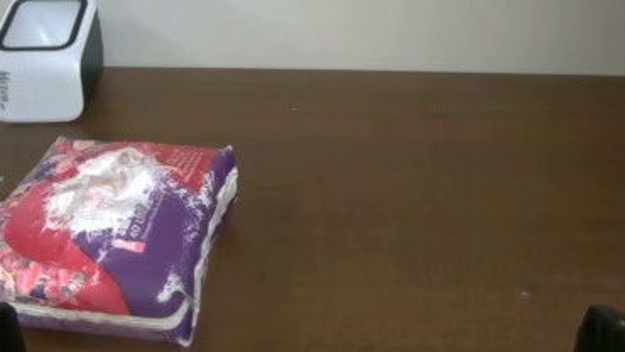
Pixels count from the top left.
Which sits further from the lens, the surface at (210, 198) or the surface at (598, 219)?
The surface at (598, 219).
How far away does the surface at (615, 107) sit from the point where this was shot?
55.9 centimetres.
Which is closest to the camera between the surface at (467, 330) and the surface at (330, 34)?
The surface at (467, 330).
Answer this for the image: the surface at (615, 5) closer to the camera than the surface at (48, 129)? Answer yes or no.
No.
